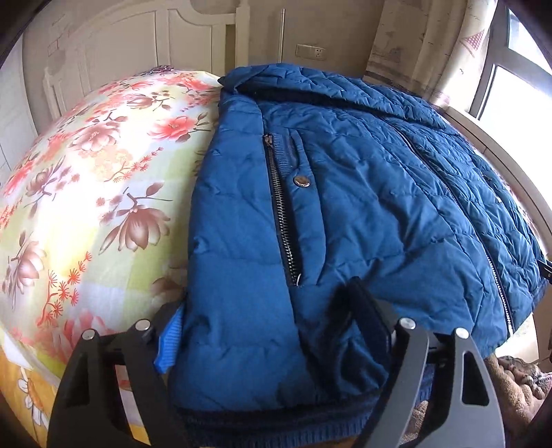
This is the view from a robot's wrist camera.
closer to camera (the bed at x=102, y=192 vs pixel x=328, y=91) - The bed at x=102, y=192.
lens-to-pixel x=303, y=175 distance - 17 centimeters.
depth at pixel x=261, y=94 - 29 centimeters.
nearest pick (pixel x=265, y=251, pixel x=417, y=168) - Pixel x=265, y=251.
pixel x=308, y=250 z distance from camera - 12 centimeters.
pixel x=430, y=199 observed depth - 16 centimeters.
